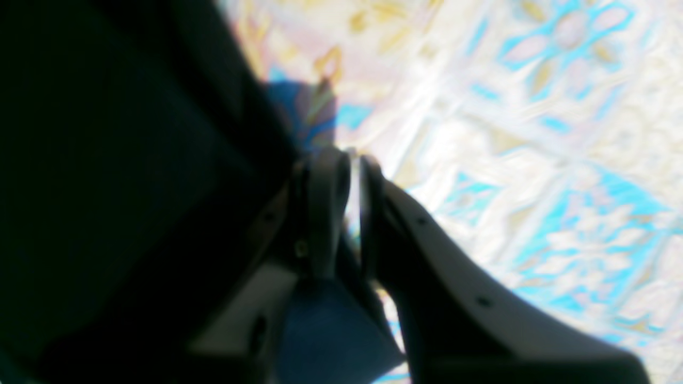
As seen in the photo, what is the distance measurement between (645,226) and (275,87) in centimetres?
21.3

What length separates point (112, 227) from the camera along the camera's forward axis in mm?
117

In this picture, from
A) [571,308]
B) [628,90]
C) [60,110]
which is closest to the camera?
[60,110]

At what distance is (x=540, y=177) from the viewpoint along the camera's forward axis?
0.144 metres

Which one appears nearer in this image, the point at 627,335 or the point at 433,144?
the point at 433,144

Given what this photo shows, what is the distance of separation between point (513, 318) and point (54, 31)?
0.492ft

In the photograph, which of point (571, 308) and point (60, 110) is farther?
point (571, 308)

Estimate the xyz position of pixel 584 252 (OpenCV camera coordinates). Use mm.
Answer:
(137, 34, 164)

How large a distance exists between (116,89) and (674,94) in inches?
9.49

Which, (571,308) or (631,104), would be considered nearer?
(631,104)

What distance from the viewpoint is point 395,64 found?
0.118 m

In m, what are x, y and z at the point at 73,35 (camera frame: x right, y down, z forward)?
(-0.088, -0.052, 0.095)

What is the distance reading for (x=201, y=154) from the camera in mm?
112

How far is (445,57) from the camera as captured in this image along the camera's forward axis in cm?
12.0

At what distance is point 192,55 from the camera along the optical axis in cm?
10.1

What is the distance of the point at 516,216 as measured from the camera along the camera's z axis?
15.0cm

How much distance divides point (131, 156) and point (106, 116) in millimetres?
16

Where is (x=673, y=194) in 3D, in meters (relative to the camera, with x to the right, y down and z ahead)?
(0.182, 0.001, 0.158)

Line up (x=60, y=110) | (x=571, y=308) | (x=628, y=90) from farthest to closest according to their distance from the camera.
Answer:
1. (x=571, y=308)
2. (x=628, y=90)
3. (x=60, y=110)

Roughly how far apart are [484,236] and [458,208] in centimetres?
2.3

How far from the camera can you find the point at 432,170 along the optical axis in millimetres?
136

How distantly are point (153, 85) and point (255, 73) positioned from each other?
3.5 cm

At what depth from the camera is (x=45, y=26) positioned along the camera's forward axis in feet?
0.304
